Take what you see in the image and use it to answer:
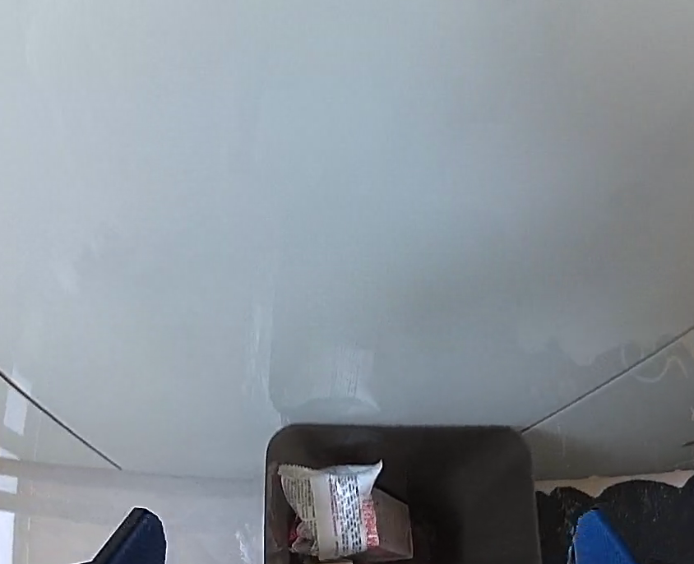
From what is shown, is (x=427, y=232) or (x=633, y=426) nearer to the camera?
(x=427, y=232)

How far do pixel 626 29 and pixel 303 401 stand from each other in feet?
0.89

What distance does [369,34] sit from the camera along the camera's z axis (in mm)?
97

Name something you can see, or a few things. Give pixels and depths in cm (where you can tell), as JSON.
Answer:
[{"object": "white printed wrapper", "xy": [332, 506], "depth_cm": 35.4}, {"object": "dark square trash bin", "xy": [488, 497], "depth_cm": 37.8}, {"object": "black cat-shaped mat", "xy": [644, 539]}, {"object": "red-and-white carton", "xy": [390, 526]}]

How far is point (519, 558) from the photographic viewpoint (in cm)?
32.1

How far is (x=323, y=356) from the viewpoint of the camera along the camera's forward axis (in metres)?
0.25

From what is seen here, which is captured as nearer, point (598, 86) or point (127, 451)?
point (598, 86)

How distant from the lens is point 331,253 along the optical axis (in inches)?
6.72

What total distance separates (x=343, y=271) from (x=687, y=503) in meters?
0.92

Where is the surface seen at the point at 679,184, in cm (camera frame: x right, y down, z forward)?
(9.9, -3.4, 12.9)

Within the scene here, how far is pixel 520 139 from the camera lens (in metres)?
0.12

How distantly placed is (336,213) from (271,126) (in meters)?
0.04

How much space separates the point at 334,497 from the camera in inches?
14.03

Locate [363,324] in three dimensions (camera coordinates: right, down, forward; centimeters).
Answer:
(0.7, 1.8, 21.7)

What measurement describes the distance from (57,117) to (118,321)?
0.396 feet

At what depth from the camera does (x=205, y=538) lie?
59.2 cm

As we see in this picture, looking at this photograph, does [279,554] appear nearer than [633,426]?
Yes

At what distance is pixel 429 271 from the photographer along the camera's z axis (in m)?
0.18
